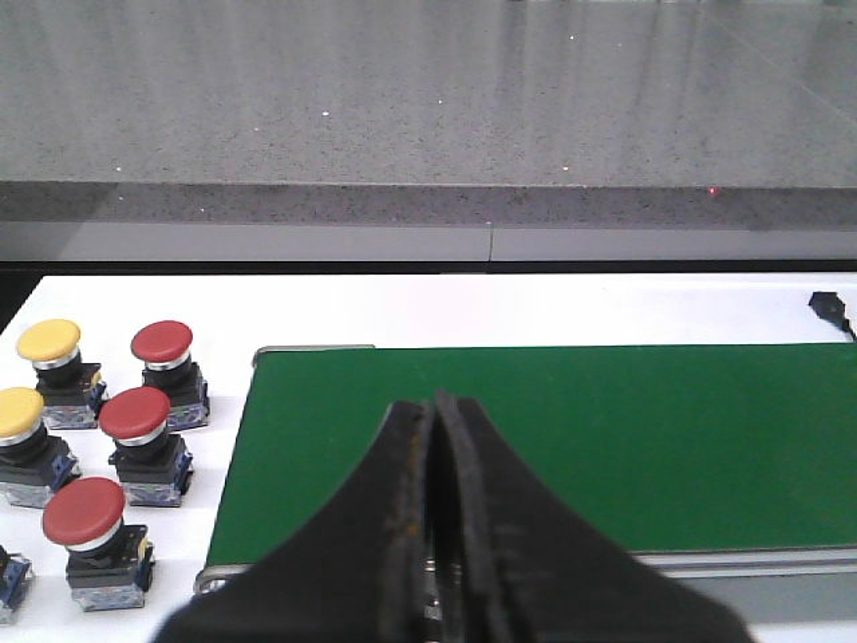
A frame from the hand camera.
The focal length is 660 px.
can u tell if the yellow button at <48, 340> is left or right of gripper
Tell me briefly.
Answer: left
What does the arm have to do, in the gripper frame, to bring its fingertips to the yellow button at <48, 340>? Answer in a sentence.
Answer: You'd move 241 mm left, 107 mm down and 298 mm forward.
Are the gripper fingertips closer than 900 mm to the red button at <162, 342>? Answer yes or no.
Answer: yes
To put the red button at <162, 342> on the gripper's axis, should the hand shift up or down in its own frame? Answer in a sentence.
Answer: To aim directly at the red button at <162, 342>, the end effector must shift, in its own frame, down.
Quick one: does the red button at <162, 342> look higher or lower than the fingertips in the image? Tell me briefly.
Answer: In the image, the red button at <162, 342> appears higher than the fingertips.
